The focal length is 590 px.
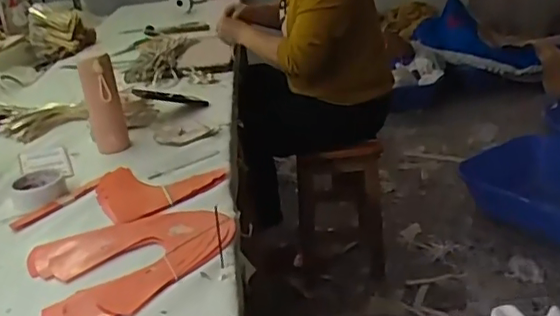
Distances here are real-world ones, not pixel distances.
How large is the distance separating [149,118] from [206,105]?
14.3 centimetres

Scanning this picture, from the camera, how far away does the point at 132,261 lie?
81.8 centimetres

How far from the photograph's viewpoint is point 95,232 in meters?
0.904

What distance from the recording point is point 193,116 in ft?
4.524

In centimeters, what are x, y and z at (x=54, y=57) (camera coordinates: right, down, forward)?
(-84.9, -37.8, 223.0)

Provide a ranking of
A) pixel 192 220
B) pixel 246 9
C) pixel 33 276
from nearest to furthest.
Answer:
pixel 33 276
pixel 192 220
pixel 246 9

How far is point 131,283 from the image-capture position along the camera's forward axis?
0.748 meters

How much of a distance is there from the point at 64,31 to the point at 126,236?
166.8cm

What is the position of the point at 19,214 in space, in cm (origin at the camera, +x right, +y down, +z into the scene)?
(-43.4, 9.4, 98.7)

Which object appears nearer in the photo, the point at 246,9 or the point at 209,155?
the point at 209,155

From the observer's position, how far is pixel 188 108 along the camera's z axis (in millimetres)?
1398

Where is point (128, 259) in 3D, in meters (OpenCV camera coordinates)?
(-0.211, 0.141, 0.825)

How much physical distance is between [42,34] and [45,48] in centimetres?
7.7

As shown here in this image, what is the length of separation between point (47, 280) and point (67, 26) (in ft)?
5.709

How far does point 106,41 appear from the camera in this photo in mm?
2778

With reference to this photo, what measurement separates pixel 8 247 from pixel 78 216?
0.117 metres

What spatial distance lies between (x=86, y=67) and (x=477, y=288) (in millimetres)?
1298

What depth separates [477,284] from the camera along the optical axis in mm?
1809

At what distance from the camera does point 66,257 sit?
0.834 metres

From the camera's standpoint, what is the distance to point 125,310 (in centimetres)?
70.3

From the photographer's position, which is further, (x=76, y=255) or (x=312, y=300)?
(x=312, y=300)

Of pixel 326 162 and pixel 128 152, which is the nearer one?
pixel 128 152

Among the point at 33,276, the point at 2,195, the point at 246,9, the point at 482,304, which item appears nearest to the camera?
the point at 33,276
